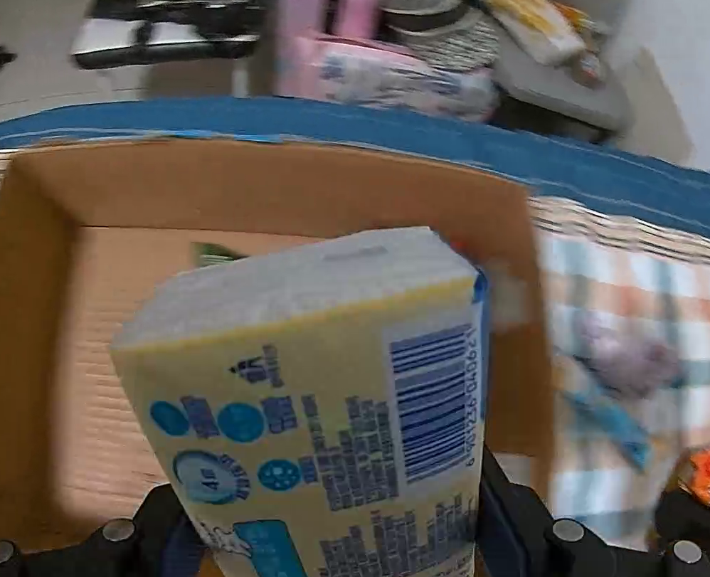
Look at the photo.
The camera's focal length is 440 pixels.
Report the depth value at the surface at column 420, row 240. 9.1 cm
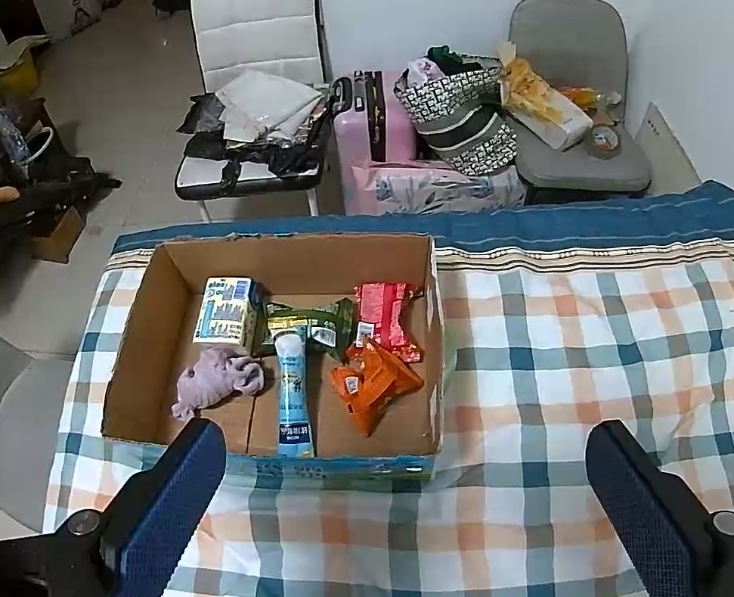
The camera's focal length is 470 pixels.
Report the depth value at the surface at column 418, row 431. 48.6 cm
